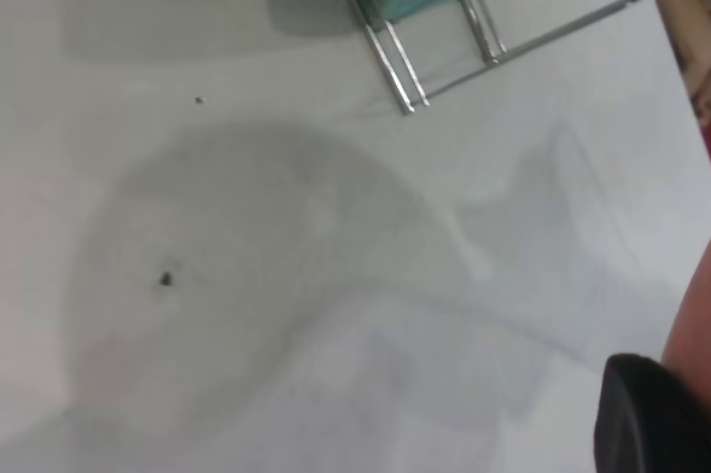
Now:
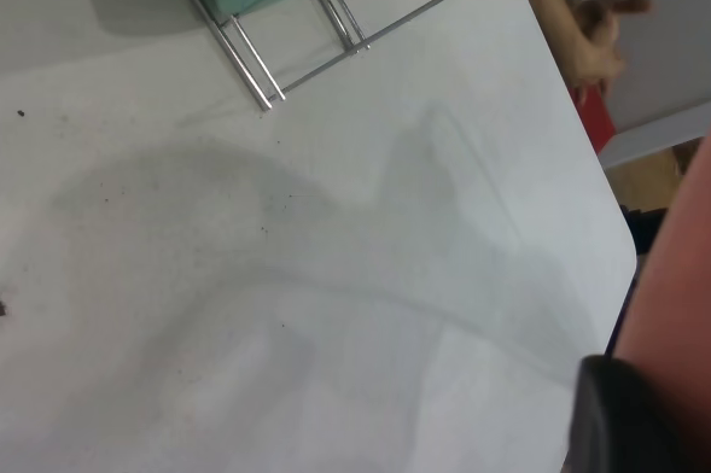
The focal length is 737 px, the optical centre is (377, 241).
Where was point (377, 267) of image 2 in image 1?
[495, 280]
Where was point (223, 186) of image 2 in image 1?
[363, 186]
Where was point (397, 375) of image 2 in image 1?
[505, 390]
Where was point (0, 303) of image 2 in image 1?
[167, 273]
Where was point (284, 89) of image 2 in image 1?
[427, 95]
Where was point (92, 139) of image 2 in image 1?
[255, 130]
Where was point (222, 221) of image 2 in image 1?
[359, 219]
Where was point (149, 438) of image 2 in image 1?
[278, 419]
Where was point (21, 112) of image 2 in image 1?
[199, 100]
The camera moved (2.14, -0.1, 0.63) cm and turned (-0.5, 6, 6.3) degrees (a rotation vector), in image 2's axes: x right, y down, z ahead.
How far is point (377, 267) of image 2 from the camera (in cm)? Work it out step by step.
Same point in image 1: (495, 280)
Lens distortion: small
Corrected for the turn = (495, 280) rotated by (0.5, -6, -6.3) degrees = (420, 264)
Disparity in x = 420 - 377 = 43 px
Pixels from centre = 420 - 377 = 43 px
Depth = (focal length · move right - pixels from centre · move ahead) / disparity = (737 · 2.14 - 43 · 0.63) / 43 = (1577.18 - 27.09) / 43 = 1550.09 / 43 = 36.0 cm
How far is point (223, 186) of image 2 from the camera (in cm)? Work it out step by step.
Same point in image 1: (363, 186)
Lens distortion: small
Corrected for the turn = (363, 186) rotated by (0.5, -6, -6.3) degrees = (279, 185)
Disparity in x = 279 - 223 = 56 px
Pixels from centre = 279 - 377 = -98 px
Depth = (focal length · move right - pixels from centre · move ahead) / disparity = (737 · 2.14 - (-98) · 0.63) / 56 = (1577.18 - (-61.74)) / 56 = 1638.92 / 56 = 29.3 cm
